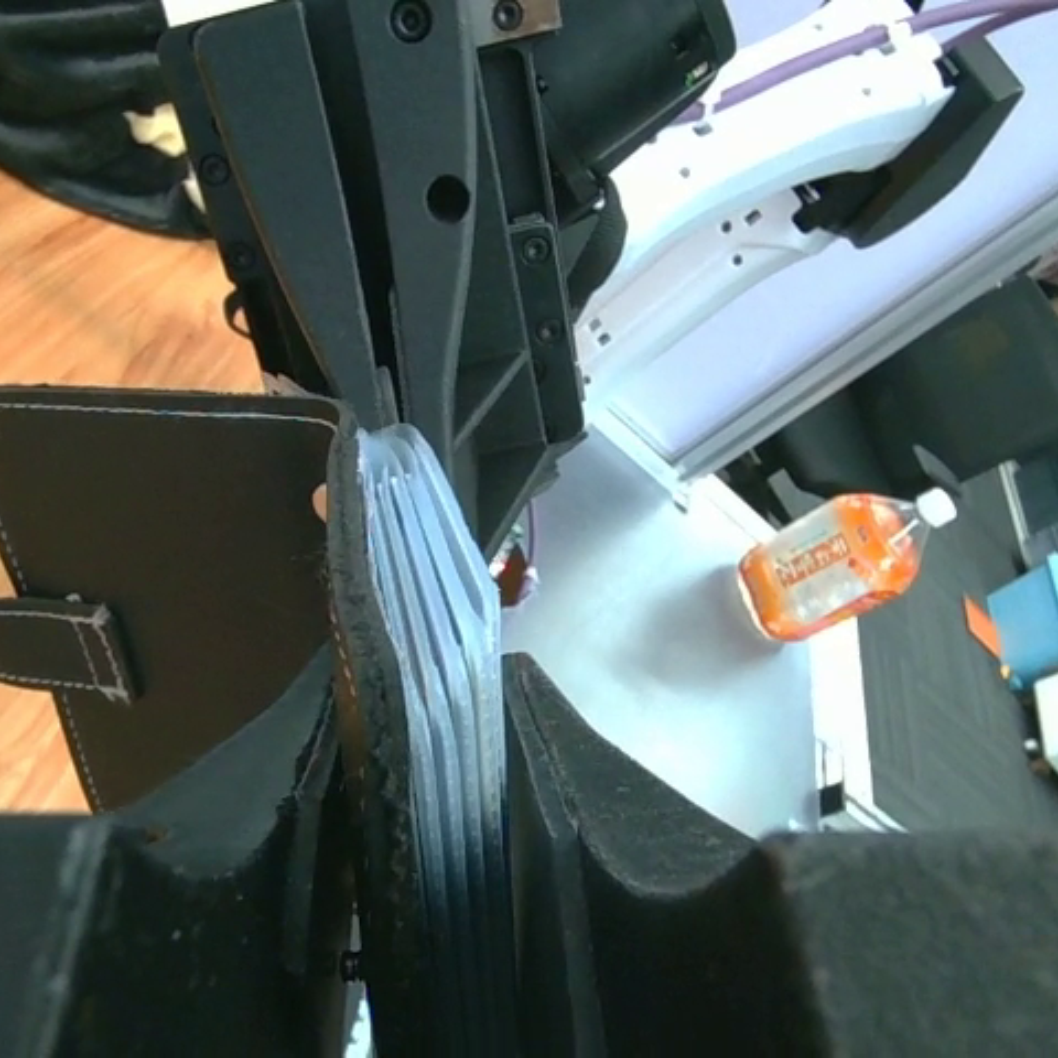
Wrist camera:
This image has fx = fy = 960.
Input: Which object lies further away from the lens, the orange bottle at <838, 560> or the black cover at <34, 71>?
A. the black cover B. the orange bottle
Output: B
